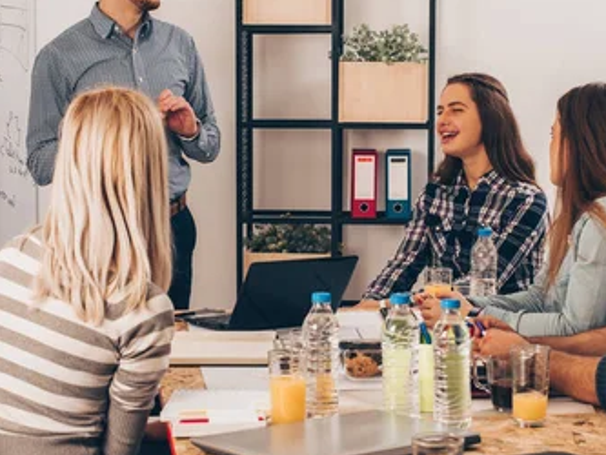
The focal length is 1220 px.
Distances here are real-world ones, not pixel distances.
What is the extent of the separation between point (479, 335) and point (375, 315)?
768 millimetres

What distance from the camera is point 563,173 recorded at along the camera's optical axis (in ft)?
8.69

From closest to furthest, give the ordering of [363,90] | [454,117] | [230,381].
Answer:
1. [230,381]
2. [454,117]
3. [363,90]

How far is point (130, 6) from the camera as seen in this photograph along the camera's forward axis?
398 cm

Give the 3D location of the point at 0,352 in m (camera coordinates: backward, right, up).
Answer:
(-1.89, -0.47, -0.19)

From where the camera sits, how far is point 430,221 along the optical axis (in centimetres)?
365

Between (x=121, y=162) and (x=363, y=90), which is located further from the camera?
(x=363, y=90)

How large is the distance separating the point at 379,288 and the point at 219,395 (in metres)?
1.51

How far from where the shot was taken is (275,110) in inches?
190

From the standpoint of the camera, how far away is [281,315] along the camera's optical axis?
267 centimetres

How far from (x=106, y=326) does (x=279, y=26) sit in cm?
278

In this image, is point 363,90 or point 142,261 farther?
point 363,90

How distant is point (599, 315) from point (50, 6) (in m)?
2.97

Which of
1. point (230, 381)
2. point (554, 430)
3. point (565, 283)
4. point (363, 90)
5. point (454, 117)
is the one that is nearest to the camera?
point (554, 430)

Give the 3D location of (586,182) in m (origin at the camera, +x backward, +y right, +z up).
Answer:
(-2.62, 0.61, 0.10)

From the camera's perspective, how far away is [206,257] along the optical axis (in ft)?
16.1

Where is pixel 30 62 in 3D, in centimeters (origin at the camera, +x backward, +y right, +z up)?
(-439, -98, 59)

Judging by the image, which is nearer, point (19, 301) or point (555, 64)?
point (19, 301)

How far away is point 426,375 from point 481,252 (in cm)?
147

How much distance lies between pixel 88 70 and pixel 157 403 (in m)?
1.83

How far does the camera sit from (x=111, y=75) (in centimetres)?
397

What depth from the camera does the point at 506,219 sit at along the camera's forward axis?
3.41 meters

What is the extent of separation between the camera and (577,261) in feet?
8.15
